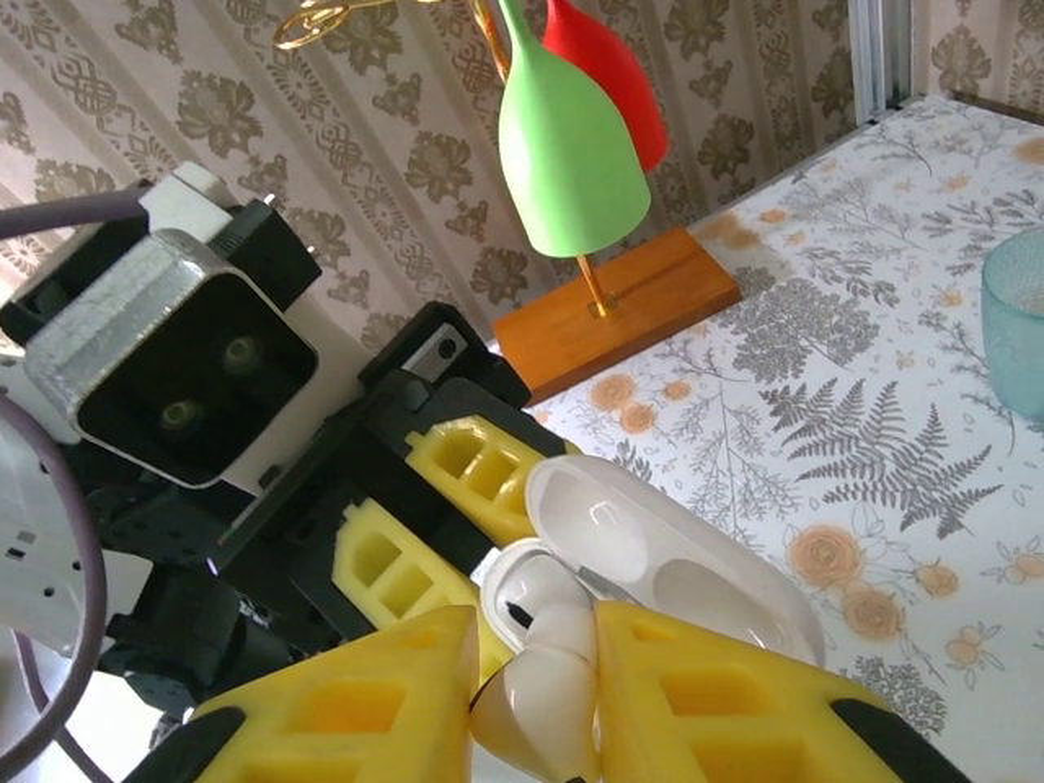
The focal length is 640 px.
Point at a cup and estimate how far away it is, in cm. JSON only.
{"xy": [1013, 269], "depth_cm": 35.4}
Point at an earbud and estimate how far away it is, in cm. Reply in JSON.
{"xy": [534, 708], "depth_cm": 7.8}
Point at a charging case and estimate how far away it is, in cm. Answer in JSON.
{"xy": [617, 539], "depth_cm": 11.6}
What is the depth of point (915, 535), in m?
0.366
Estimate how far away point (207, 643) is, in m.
0.392
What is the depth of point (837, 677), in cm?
6.7
